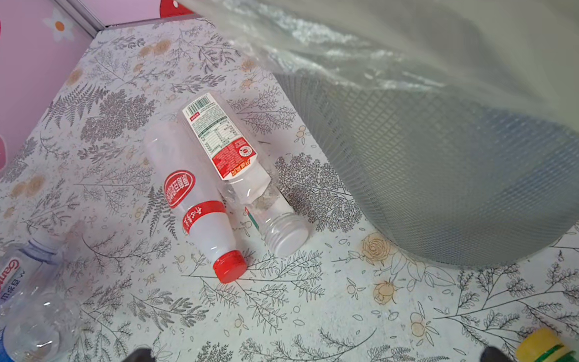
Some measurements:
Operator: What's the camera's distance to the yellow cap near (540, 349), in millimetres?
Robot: 207 mm, roughly.
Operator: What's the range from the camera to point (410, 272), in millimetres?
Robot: Somewhere near 289 mm.
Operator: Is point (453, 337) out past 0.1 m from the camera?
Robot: Yes.
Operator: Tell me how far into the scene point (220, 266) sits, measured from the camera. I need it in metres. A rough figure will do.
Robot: Depth: 0.33 m.
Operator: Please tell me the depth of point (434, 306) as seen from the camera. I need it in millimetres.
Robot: 269 mm or so.
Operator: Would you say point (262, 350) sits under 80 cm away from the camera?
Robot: Yes.
